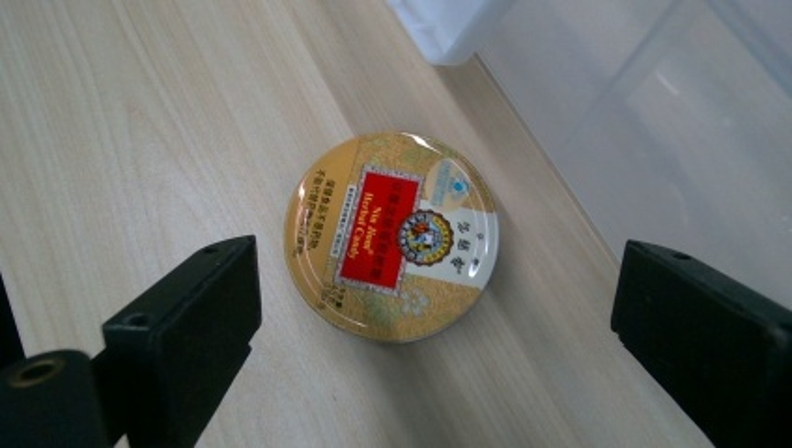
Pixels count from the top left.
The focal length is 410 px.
- Is the round gold candy tin seen at (391, 239)'s width bigger than 0.03 meters?
A. Yes
B. No
- A
- Camera-to-round gold candy tin seen at (391, 239) range?
A. 0.066 meters
B. 0.255 meters
C. 0.130 meters
- C
